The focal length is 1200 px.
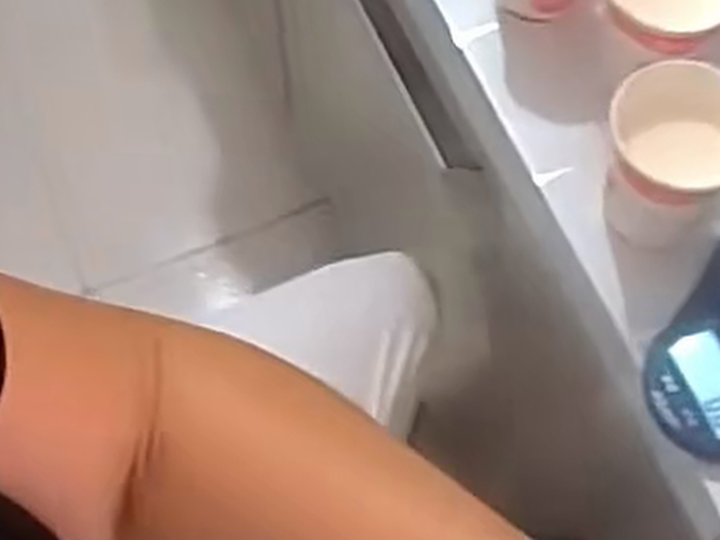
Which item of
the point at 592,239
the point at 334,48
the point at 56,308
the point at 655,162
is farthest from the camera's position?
the point at 334,48

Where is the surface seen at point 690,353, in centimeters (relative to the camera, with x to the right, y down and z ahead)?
(15.6, 4.0, 55.7)

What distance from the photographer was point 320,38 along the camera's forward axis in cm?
171.0

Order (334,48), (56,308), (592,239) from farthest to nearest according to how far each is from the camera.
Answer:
1. (334,48)
2. (592,239)
3. (56,308)

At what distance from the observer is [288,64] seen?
1750 mm

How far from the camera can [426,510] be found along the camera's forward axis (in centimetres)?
37.8

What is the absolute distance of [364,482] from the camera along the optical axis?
0.39 meters

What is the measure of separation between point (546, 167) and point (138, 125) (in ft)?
4.23

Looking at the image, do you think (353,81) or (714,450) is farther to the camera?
(353,81)

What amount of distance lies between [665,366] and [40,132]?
1.47m

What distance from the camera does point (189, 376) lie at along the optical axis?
0.41m

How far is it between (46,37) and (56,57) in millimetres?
34

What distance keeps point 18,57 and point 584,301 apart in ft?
4.69

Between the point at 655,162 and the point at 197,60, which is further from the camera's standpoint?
the point at 197,60

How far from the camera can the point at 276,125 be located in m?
1.77

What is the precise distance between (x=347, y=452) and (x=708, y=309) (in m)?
0.25

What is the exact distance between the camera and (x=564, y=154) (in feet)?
2.06

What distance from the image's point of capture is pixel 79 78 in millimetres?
1844

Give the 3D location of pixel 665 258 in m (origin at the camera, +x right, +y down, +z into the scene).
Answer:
(0.155, -0.005, 0.600)

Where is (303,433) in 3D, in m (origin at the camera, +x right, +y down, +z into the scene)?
(-0.018, 0.053, 0.397)

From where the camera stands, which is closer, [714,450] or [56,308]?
[56,308]

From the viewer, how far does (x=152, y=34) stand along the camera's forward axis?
1.81 meters

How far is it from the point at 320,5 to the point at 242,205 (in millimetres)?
321
